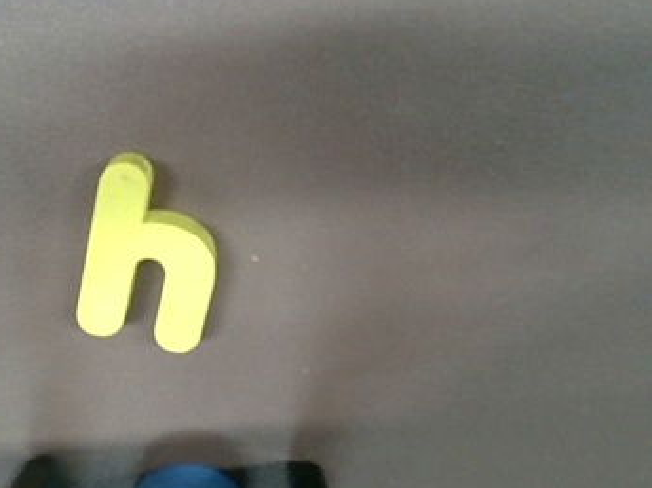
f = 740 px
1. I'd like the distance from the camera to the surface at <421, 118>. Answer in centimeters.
It's roughly 13.1 cm from the lens.
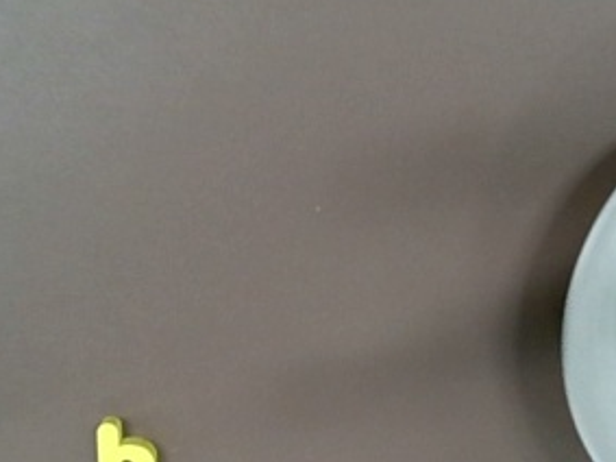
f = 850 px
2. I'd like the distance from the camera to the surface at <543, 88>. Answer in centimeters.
It's roughly 32.0 cm from the lens.
